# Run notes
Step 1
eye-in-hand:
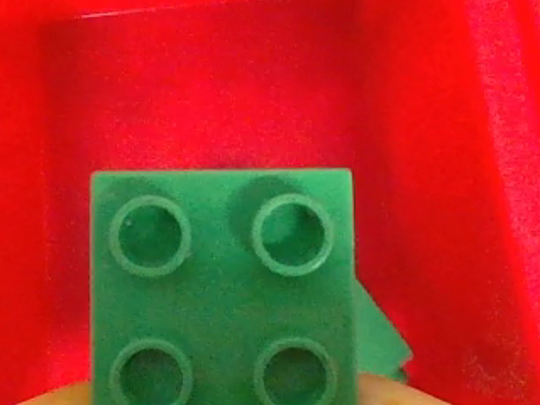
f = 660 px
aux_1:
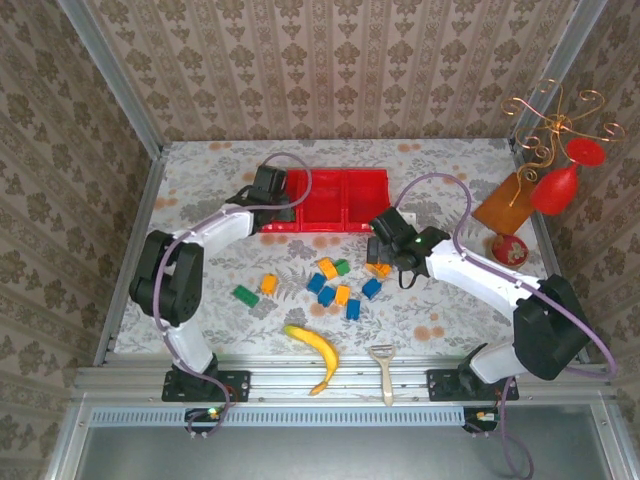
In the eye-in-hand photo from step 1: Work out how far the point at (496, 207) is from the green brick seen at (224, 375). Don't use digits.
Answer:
Six centimetres
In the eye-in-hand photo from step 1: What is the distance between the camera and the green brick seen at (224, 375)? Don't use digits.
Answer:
Seven centimetres
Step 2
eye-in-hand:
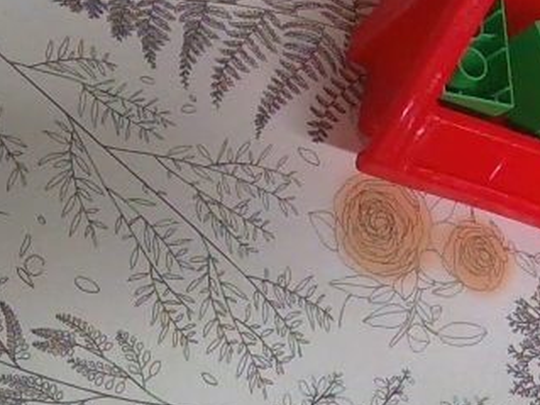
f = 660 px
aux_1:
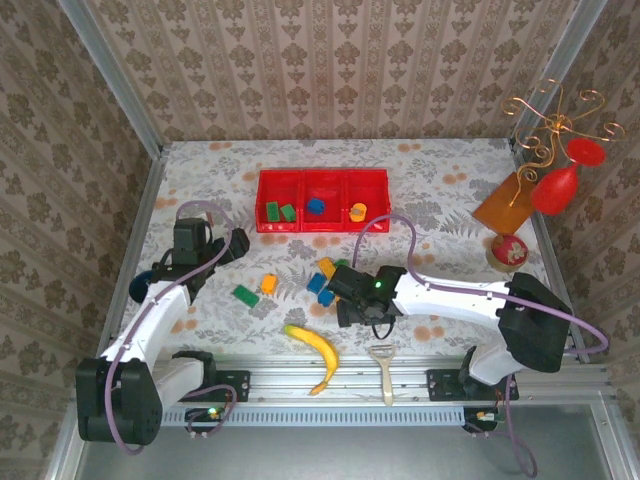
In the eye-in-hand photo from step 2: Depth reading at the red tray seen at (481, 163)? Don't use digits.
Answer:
Twenty-two centimetres
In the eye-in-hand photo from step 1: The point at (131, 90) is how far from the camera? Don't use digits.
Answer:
Nineteen centimetres
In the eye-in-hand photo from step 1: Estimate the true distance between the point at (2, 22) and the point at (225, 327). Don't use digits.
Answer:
Twelve centimetres
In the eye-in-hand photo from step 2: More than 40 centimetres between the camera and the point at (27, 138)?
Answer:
No
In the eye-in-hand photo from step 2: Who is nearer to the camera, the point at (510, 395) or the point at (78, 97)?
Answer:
The point at (78, 97)
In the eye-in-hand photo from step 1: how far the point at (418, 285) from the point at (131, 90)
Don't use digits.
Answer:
Ten centimetres
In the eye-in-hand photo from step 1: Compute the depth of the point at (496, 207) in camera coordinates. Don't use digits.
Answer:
Twelve centimetres
